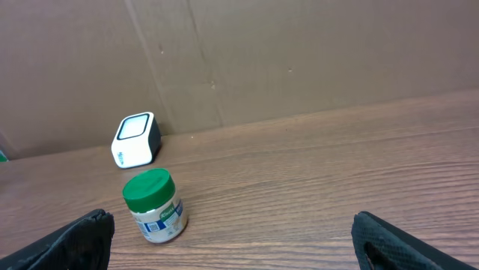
the green-lidded jar near (150, 194) span across: 2.4 inches
the green-lidded jar near (150, 194) length estimate: 4.0 inches
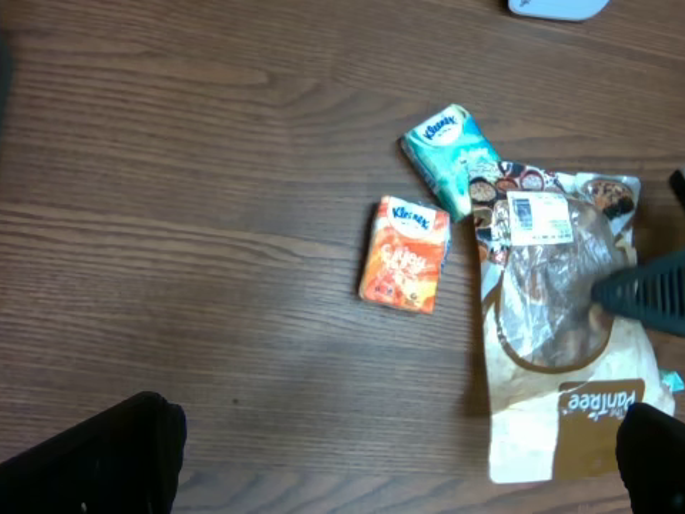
the orange packet near (410, 240) span across: 2.1 inches
